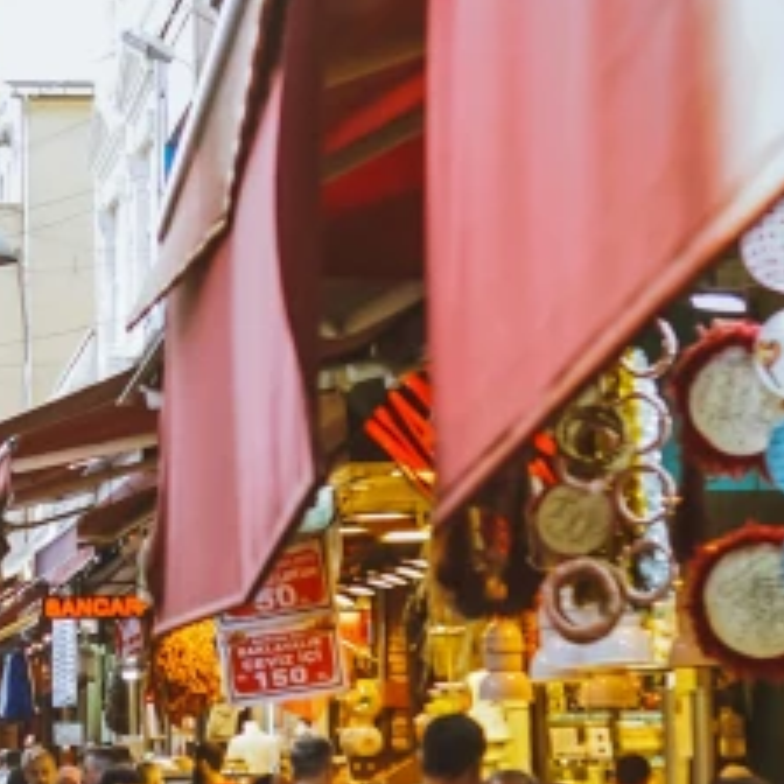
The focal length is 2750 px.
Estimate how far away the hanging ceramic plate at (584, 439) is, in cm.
987.5
